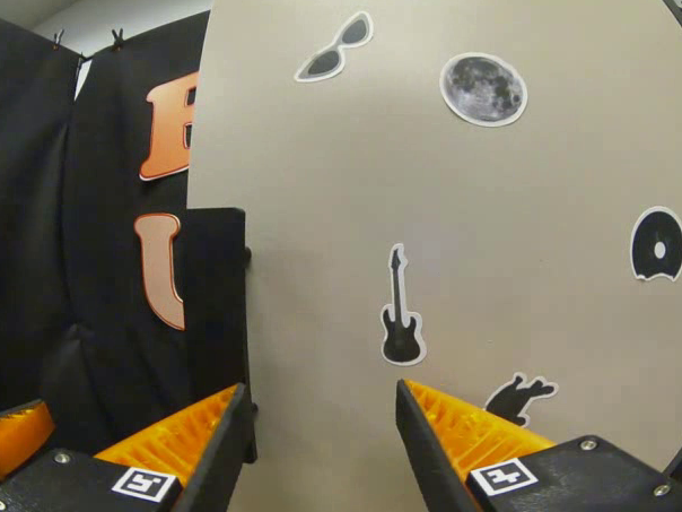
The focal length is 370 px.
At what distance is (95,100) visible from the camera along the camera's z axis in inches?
27.09

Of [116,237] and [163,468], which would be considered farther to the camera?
[116,237]

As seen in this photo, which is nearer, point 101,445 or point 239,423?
point 239,423

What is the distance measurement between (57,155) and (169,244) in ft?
1.459

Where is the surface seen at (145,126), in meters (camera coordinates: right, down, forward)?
(-0.443, -0.327, 0.683)

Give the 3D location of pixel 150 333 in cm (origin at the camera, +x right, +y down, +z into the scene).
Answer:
(-40.3, 20.0, 68.6)

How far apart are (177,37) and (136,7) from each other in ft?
2.773

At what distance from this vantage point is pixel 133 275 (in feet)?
2.179

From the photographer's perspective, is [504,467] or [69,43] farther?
[69,43]

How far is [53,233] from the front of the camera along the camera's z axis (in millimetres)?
656

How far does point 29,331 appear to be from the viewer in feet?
2.106

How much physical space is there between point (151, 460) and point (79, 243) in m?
0.789

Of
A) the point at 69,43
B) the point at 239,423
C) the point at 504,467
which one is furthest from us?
the point at 69,43

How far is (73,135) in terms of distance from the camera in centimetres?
68.0

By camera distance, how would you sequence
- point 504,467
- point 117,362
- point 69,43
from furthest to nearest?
1. point 69,43
2. point 117,362
3. point 504,467

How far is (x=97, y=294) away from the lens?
0.652 m

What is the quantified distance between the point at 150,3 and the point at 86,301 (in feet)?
4.770

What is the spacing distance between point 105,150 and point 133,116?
0.371 feet

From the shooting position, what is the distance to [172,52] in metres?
0.705

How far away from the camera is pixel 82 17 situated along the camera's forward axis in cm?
103.2

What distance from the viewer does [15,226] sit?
2.119 feet

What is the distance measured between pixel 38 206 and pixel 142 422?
63.8 centimetres

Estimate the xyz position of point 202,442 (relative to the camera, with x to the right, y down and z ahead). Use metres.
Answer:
(-0.044, 0.071, 0.099)
